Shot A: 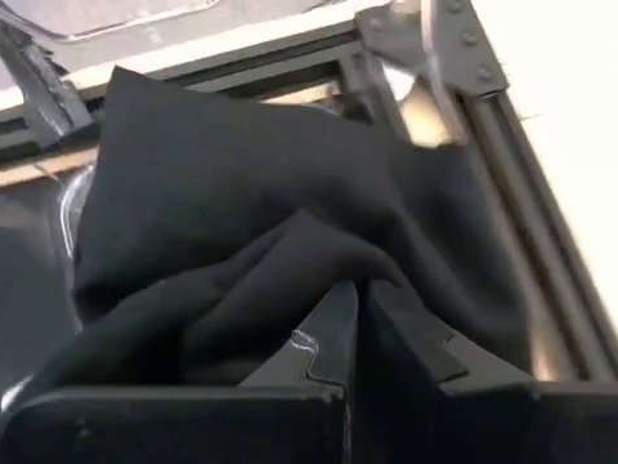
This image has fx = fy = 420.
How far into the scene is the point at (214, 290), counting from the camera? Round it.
5 inches.
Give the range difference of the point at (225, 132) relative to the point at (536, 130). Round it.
-2 inches.
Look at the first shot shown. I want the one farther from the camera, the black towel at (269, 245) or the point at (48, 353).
The point at (48, 353).
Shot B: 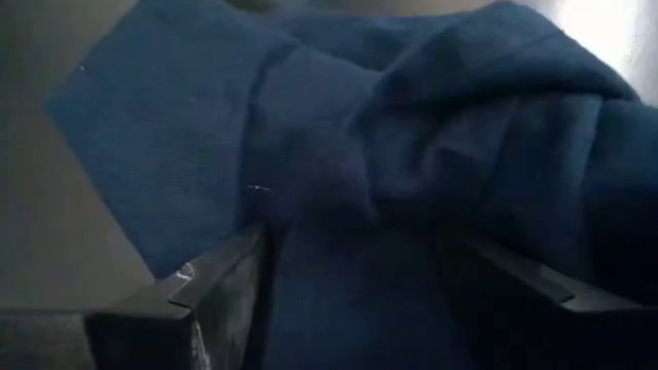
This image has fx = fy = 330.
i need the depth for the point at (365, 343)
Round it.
4 inches.
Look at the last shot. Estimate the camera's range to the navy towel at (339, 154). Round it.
4 inches.
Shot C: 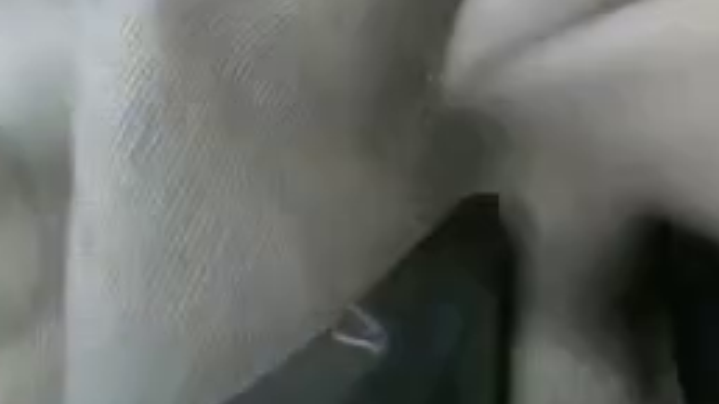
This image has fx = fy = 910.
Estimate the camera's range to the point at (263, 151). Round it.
4 inches.
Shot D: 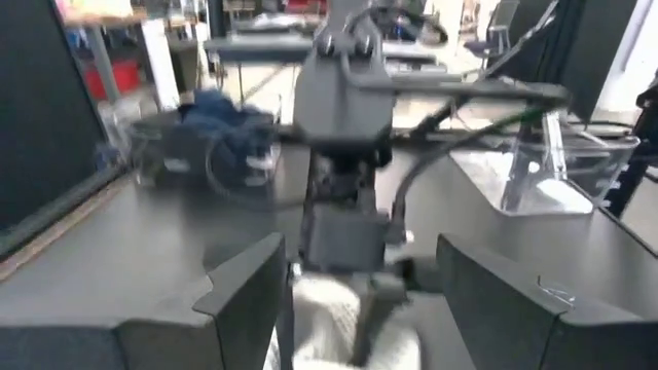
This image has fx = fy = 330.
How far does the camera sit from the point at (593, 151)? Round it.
17 inches.
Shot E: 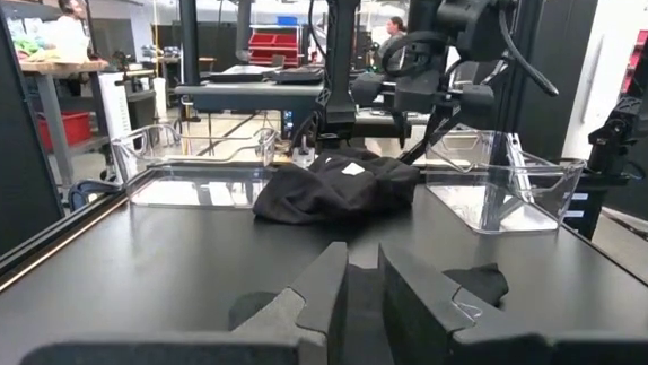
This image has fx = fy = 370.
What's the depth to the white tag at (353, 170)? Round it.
24 inches.
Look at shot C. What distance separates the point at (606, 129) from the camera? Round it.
4 inches.
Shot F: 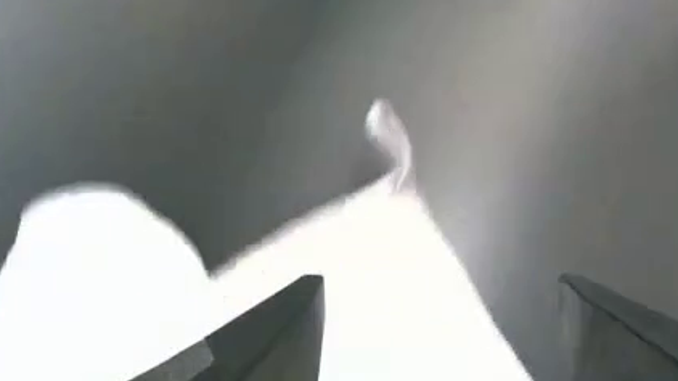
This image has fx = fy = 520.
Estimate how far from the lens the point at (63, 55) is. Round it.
9 inches.
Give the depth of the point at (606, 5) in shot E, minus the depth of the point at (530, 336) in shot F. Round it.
102 inches.
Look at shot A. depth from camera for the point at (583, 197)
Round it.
8 inches.
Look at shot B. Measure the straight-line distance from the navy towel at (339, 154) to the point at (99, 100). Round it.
4 inches.
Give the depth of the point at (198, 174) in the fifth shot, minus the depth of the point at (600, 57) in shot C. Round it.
20 inches.
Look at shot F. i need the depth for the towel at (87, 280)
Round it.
8 inches.
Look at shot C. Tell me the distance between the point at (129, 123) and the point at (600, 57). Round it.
2 inches.
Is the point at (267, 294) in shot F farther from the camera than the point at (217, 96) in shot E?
No.
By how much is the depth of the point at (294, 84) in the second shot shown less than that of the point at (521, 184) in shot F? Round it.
5 inches.
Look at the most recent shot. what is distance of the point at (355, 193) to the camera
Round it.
9 inches.
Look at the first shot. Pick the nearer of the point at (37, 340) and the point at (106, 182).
The point at (106, 182).
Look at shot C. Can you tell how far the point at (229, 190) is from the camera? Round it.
4 inches.
